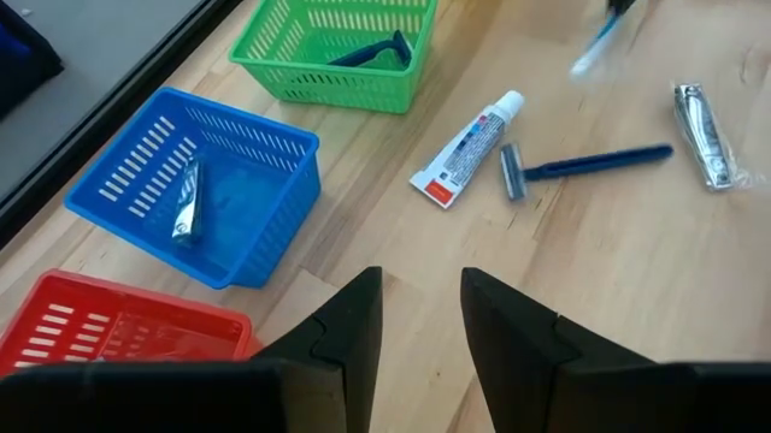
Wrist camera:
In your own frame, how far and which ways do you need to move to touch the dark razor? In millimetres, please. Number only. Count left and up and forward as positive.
23, 77, 272
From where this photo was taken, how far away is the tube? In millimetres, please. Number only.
280
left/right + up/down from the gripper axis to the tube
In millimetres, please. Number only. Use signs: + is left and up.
-46, 7
